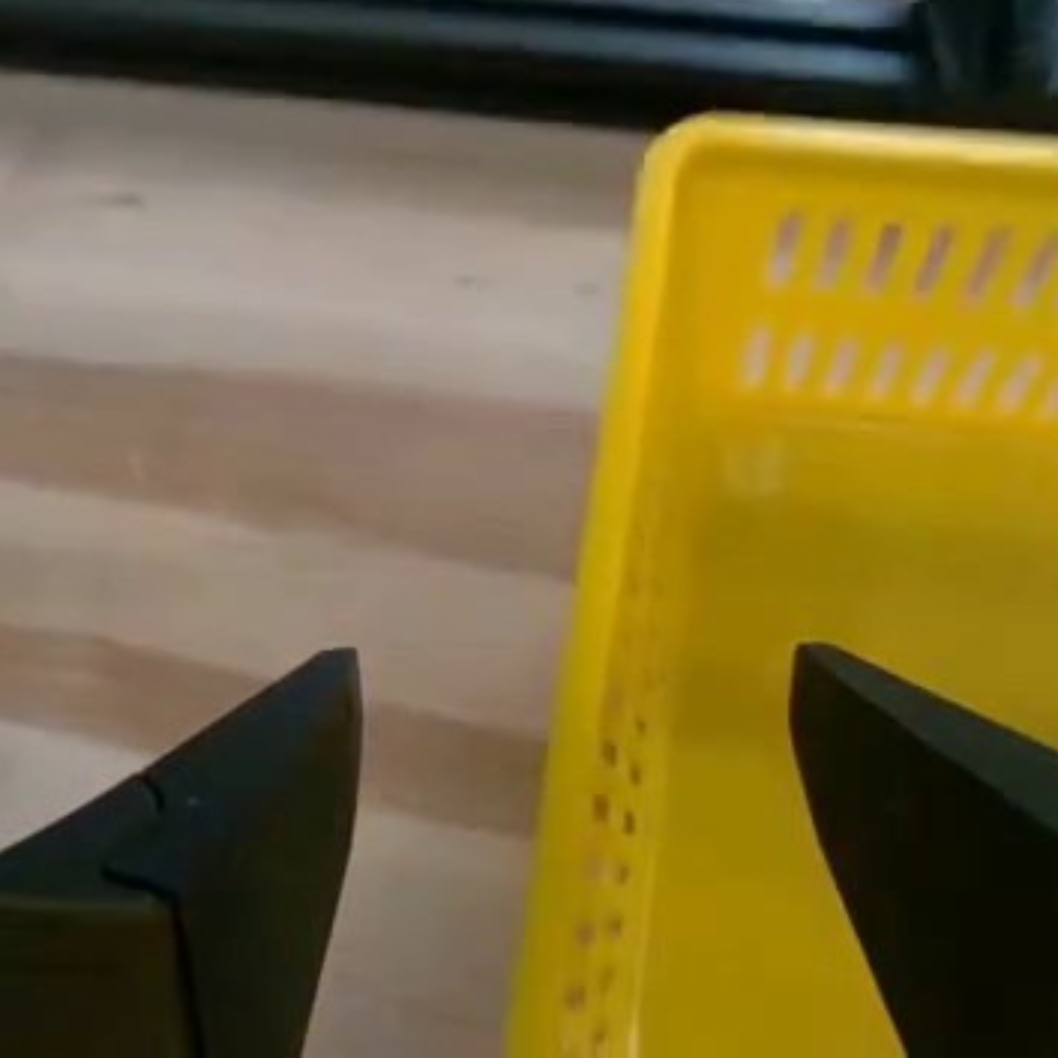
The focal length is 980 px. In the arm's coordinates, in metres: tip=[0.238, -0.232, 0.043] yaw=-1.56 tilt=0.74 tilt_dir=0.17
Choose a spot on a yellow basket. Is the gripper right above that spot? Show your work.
Yellow basket: pixel (957, 549)
Where the gripper would land: (591, 693)
Offset right in the image ≈ 0.060 m
Offset up in the image ≈ 0.034 m
Image right, in the arm's axes = (cos(yaw), sin(yaw)) = (cos(-1.56), sin(-1.56)) = (0.011, -1.000)
Image up, in the arm's axes = (-sin(yaw), cos(yaw)) = (1.000, 0.011)
Move = offset right × image right + offset up × image up = 0.060 × (0.011, -1.000) + 0.034 × (1.000, 0.011) = (0.035, -0.060) m
Target = tip + move = (0.238, -0.232) + (0.035, -0.060) = (0.273, -0.292) m
Length of the move = √(0.035² + (-0.060)²) = 0.069 m
Lined up (within 0.02 m)? 0.069 ≥ 0.02, so no
